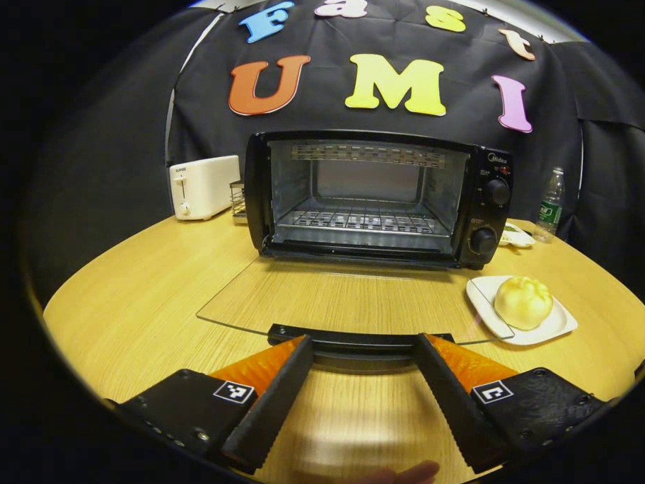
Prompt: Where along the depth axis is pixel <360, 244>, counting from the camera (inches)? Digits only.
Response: 11

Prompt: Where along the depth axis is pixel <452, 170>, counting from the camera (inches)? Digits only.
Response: 10

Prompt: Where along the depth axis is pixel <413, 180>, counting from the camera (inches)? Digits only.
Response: 16

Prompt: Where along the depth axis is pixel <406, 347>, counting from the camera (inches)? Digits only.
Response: 5

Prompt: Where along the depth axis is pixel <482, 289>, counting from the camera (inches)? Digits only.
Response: 9

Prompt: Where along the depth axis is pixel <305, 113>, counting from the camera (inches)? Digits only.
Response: 25

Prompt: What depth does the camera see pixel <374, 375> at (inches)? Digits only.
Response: 6

